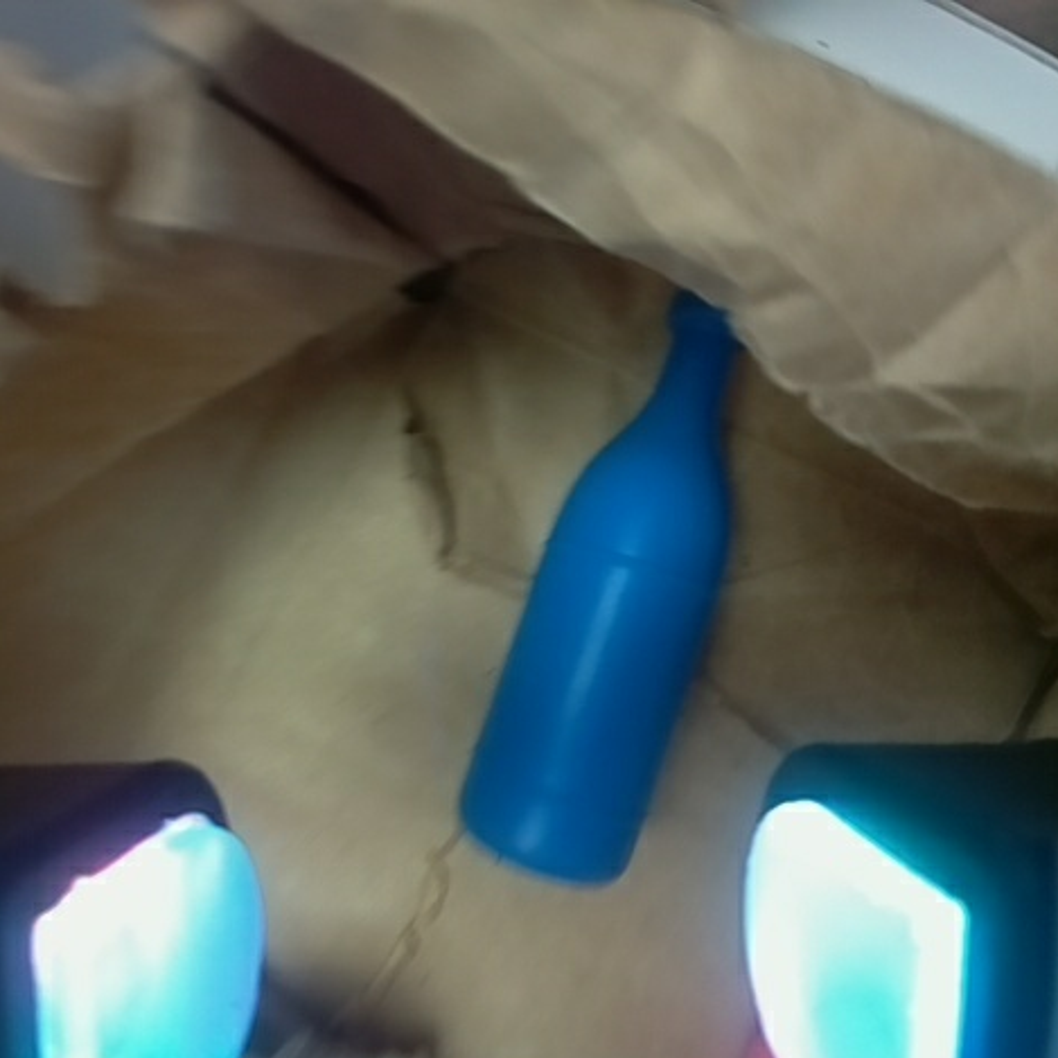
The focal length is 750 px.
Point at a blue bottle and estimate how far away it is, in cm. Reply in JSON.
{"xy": [616, 621], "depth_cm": 12.6}
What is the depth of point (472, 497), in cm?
16.2
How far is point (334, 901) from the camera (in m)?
0.160
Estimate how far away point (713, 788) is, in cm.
15.5
